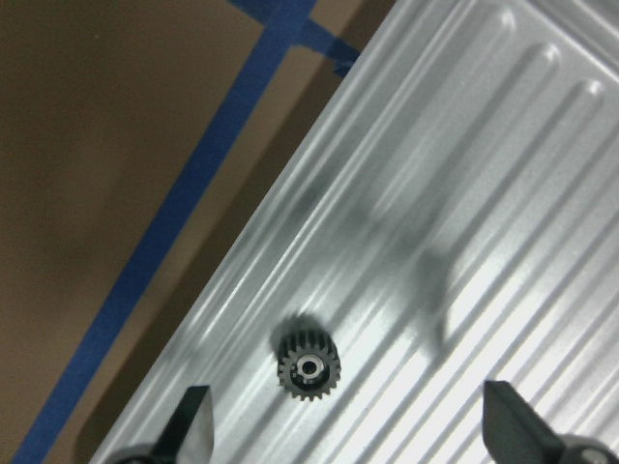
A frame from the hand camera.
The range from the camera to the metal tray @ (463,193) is fifteen centimetres.
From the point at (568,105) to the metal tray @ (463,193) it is five centimetres.
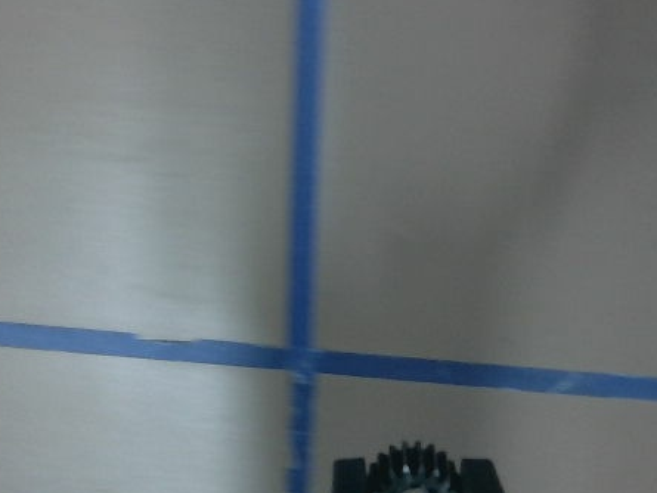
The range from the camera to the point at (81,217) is twenty-seven centimetres.
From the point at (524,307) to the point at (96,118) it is eighteen centimetres.
